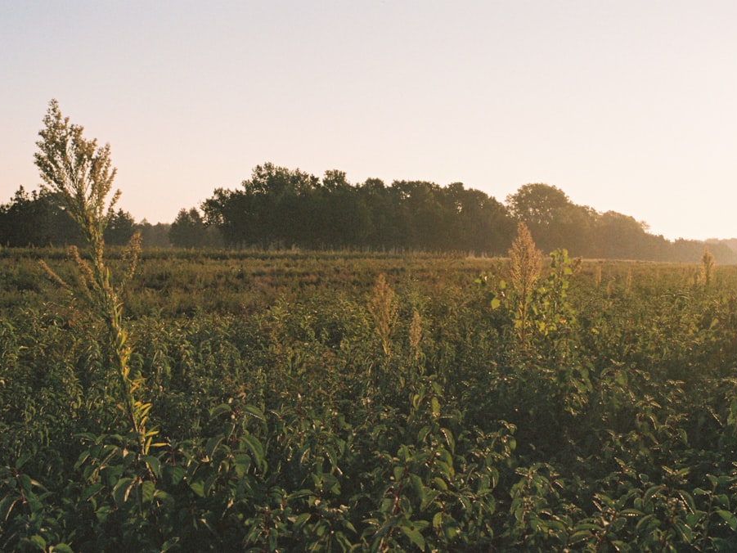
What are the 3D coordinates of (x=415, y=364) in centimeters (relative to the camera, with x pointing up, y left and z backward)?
(-88, -47, -531)

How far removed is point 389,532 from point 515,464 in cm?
150

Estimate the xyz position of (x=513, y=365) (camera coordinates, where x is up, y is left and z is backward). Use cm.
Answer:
(-82, -134, -493)

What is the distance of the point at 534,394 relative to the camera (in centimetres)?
465

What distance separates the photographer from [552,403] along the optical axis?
15.0ft

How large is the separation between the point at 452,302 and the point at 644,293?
6047mm

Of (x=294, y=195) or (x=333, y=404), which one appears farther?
(x=294, y=195)

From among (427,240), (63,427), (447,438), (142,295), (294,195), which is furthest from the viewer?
(427,240)

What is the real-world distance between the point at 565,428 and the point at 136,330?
507 centimetres

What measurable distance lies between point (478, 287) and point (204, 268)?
836cm

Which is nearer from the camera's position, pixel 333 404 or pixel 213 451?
pixel 213 451

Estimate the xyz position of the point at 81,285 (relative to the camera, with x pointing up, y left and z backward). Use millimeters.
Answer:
(-48, 1617, -3002)

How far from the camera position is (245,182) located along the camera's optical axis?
5440 centimetres

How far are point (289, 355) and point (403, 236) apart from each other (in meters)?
55.3

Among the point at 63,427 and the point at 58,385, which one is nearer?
the point at 63,427

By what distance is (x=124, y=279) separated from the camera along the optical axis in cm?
321

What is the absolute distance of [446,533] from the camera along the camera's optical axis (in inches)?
116

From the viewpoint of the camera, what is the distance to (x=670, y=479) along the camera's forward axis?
3.71 m

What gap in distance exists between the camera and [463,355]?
6.25 m

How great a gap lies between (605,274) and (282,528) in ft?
63.5

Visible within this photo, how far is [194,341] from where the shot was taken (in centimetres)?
675

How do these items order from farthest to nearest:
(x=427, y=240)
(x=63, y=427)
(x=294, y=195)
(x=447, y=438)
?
(x=427, y=240) → (x=294, y=195) → (x=63, y=427) → (x=447, y=438)

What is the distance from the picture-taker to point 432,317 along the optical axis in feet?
29.2
